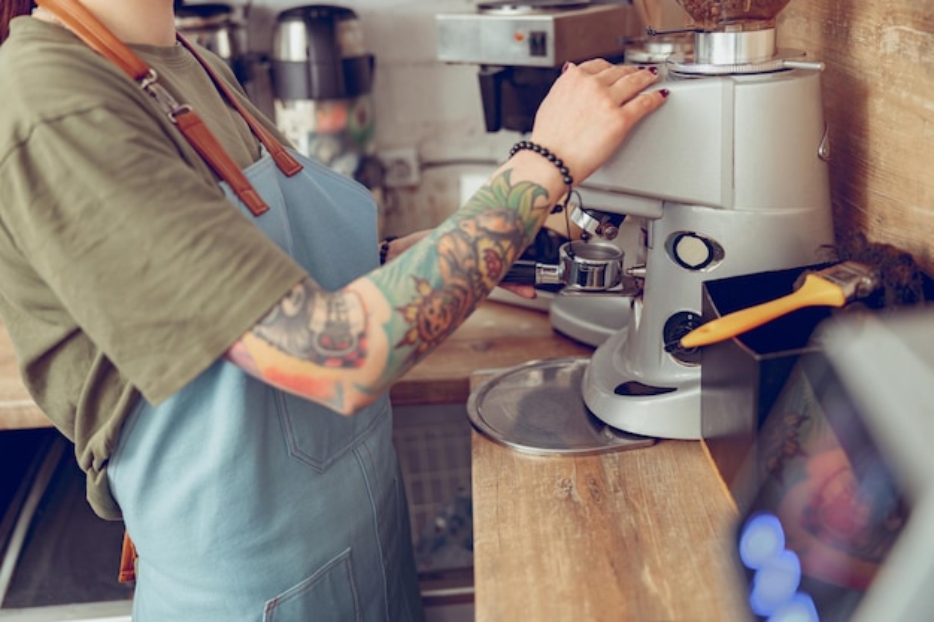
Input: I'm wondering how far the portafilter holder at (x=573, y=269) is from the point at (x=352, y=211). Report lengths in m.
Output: 0.22
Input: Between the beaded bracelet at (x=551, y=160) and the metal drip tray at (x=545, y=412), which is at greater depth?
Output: metal drip tray
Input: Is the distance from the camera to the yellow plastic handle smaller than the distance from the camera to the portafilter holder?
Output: yes
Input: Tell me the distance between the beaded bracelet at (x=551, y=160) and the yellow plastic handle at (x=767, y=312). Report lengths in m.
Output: 0.22
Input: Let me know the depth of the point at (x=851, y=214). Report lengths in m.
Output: 1.59
